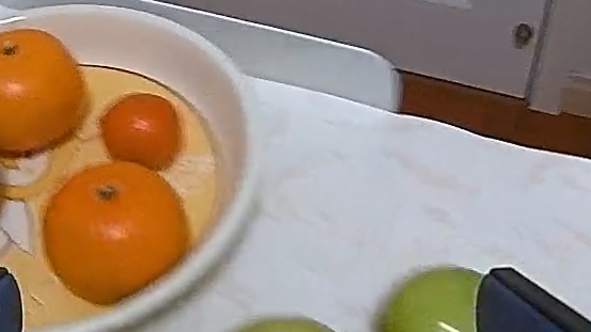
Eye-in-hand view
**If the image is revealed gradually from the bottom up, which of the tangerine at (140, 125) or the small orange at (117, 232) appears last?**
the tangerine

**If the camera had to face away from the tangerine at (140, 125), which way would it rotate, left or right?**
right

